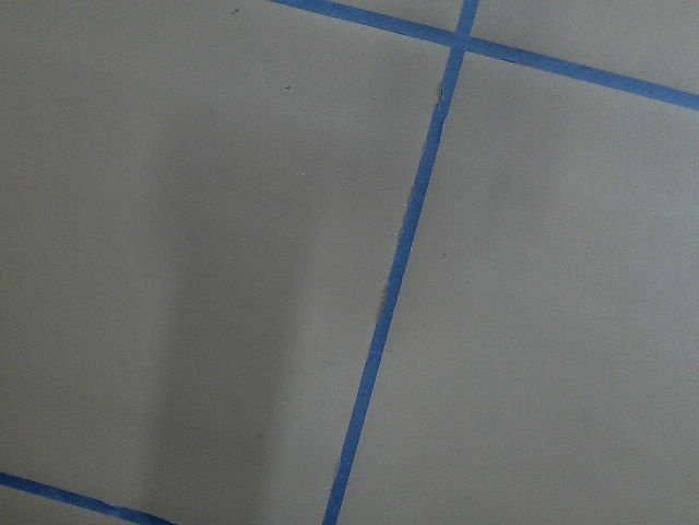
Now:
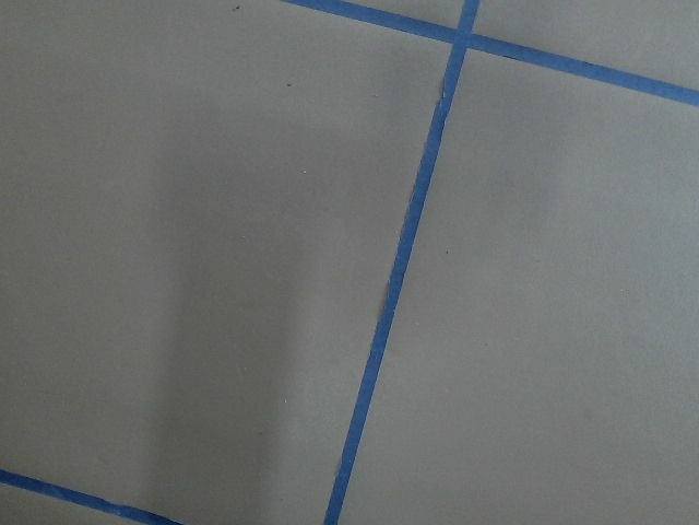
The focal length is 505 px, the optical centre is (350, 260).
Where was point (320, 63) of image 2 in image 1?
[319, 66]
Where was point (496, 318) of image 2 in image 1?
[494, 320]
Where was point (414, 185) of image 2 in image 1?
[412, 187]
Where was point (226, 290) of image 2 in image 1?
[225, 292]
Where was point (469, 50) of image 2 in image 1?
[467, 53]
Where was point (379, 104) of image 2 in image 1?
[378, 106]
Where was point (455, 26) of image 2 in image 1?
[454, 29]
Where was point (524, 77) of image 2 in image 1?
[522, 79]
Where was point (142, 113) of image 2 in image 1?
[141, 115]
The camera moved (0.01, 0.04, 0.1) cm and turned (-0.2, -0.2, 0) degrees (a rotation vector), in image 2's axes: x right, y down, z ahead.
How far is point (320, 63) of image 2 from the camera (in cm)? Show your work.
Same point in image 1: (319, 66)
Lens distortion: small
With the camera's turn undone = (319, 66) rotated by (0.2, 0.2, 0) degrees = (321, 64)
Shift in x = 321 - 320 = 1 px, too small to triangulate
Depth by eye ≈ 35.6 cm
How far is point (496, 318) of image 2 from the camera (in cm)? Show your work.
Same point in image 1: (494, 320)
Lens distortion: small
With the camera's turn undone = (494, 320) rotated by (0.2, 0.2, 0) degrees = (496, 318)
Shift in x = 496 - 496 = 0 px, too small to triangulate
Depth by eye ≈ 36.3 cm
